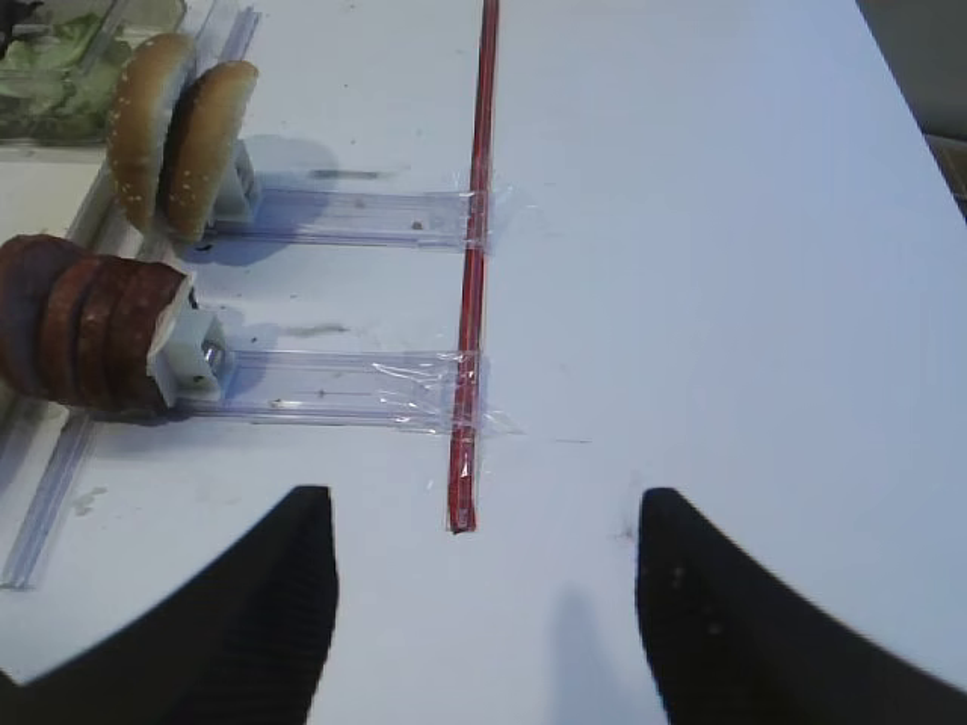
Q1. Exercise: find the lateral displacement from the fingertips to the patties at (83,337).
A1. 15.3 cm left

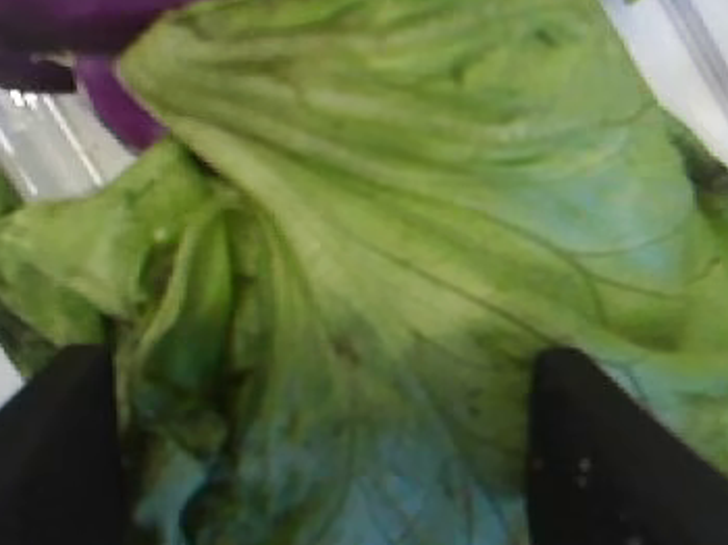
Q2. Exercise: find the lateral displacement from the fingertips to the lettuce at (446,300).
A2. 1.4 cm right

